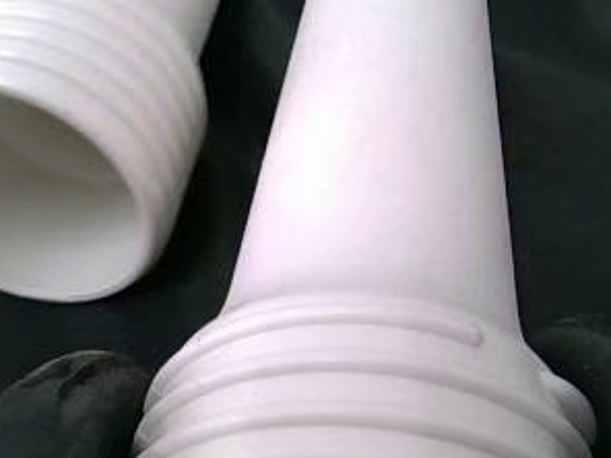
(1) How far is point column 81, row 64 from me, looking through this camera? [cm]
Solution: 11.3 centimeters
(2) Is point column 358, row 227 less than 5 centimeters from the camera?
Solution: no
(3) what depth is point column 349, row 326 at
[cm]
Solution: 7.2 centimeters
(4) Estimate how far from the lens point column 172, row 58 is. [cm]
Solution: 12.8 centimeters
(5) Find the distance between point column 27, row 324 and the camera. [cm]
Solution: 13.2 centimeters
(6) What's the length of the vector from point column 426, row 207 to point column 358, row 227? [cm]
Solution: 0.9 centimeters
